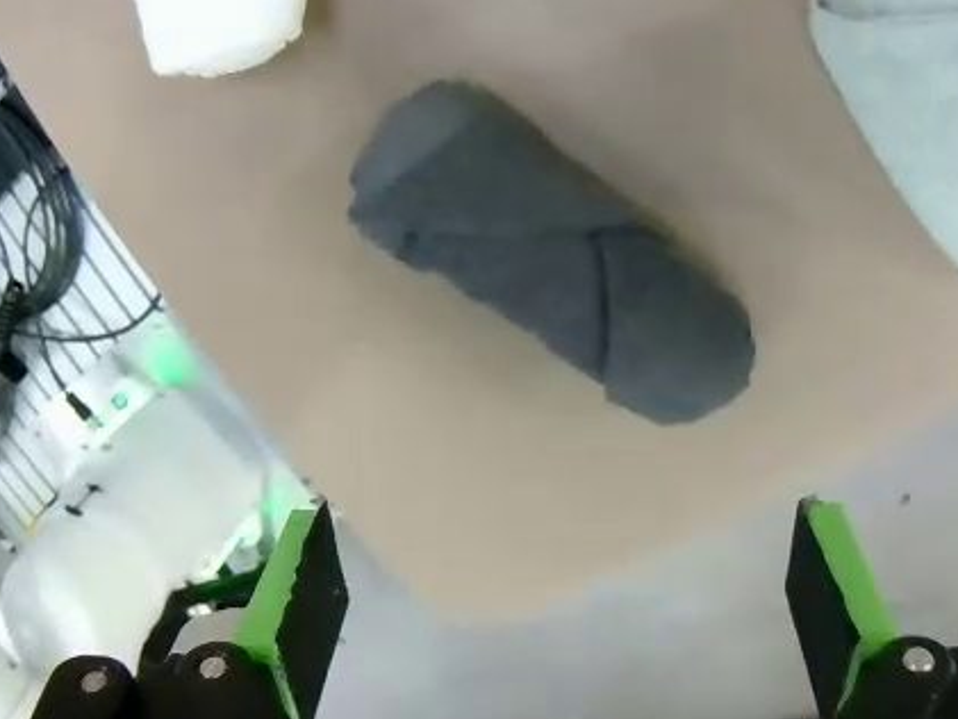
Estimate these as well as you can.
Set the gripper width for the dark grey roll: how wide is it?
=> 3.0 inches
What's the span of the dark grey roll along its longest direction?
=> 8.0 inches
